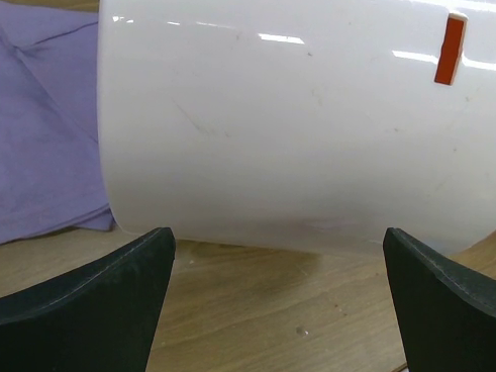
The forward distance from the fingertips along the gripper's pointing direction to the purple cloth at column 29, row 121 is 13.3 centimeters.
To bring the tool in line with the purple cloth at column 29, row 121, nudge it left.
